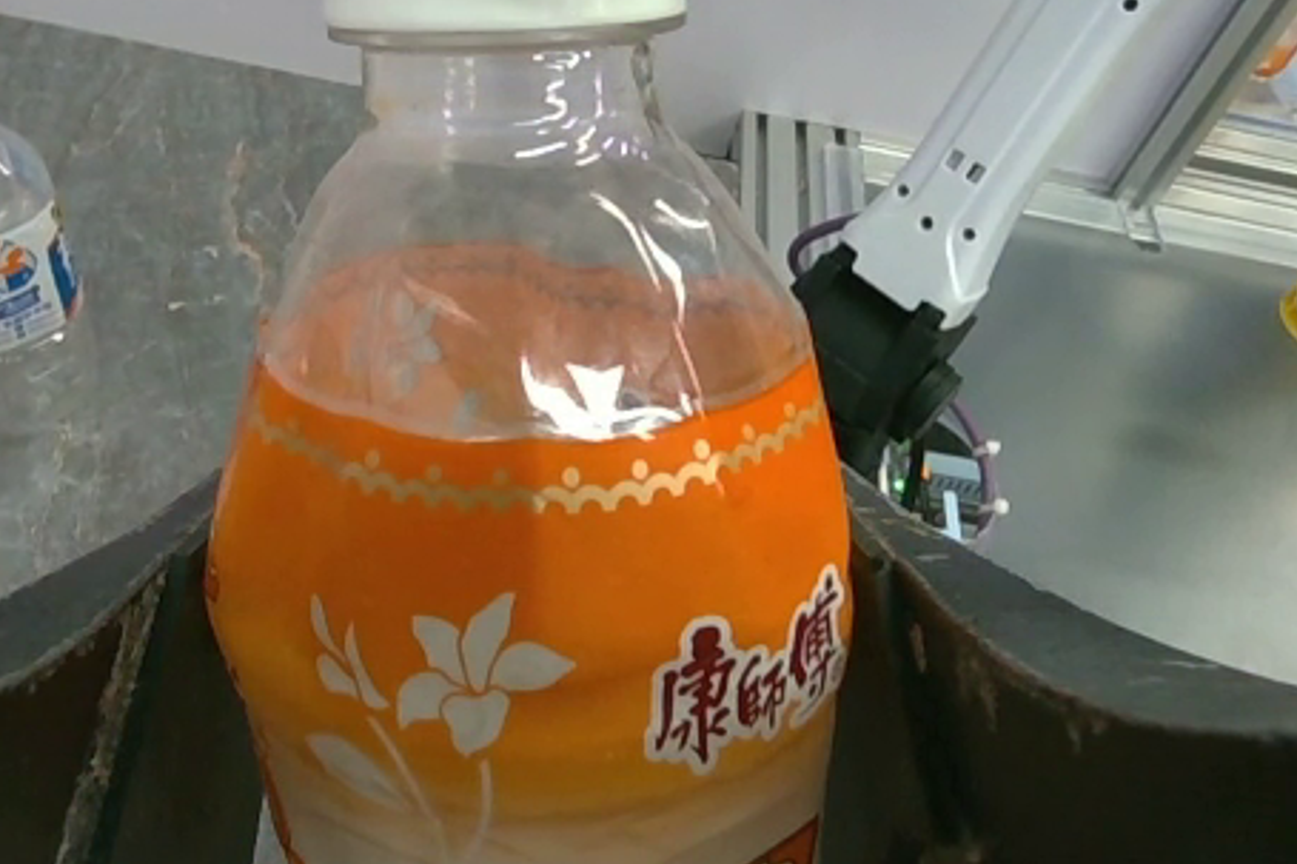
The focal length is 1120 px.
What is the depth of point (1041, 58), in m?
0.449
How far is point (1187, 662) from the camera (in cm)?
8.0
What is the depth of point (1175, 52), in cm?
74.3
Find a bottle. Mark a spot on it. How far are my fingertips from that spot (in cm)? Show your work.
Where the fingertips would meet: pixel (537, 463), depth ≈ 14.9 cm
Bottle: pixel (528, 574), depth ≈ 8.0 cm
Forward = object depth - fingertip depth = 8.0 - 14.9 = -6.9 cm
Right of the fingertips ≈ 0.0 cm
Down from the fingertips ≈ -0.1 cm
Straight-line distance = √(forward² + right² + down²) = √((-6.9)² + 0.0² + (-0.1)²) = 6.9 cm
